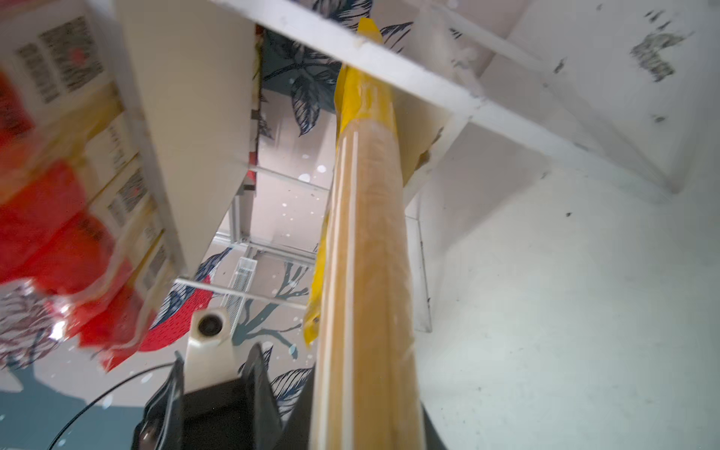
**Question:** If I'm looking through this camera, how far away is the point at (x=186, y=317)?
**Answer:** 746 millimetres.

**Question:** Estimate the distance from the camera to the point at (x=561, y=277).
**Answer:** 217 millimetres.

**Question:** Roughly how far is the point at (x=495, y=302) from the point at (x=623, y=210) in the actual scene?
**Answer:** 135 millimetres.

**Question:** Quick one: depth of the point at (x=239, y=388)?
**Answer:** 222 millimetres.

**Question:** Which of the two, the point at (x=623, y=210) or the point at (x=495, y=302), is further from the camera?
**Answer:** The point at (x=495, y=302).

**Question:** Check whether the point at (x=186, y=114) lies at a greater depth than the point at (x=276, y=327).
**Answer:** No.

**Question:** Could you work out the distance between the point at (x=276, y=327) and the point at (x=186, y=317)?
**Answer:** 262 millimetres.

